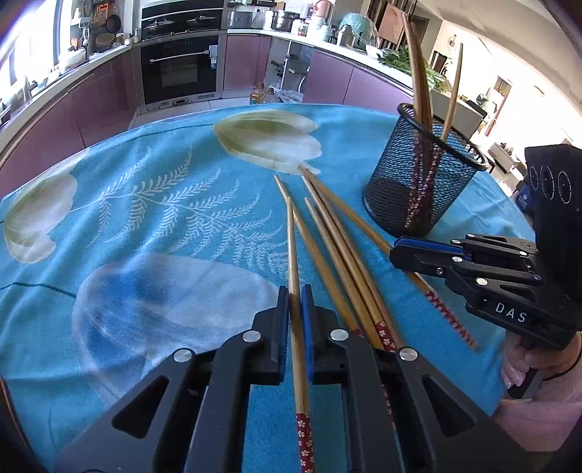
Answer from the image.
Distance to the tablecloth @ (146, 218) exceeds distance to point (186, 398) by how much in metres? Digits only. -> 0.099
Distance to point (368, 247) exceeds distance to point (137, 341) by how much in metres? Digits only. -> 0.076
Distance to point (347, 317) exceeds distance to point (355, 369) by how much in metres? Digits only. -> 0.070
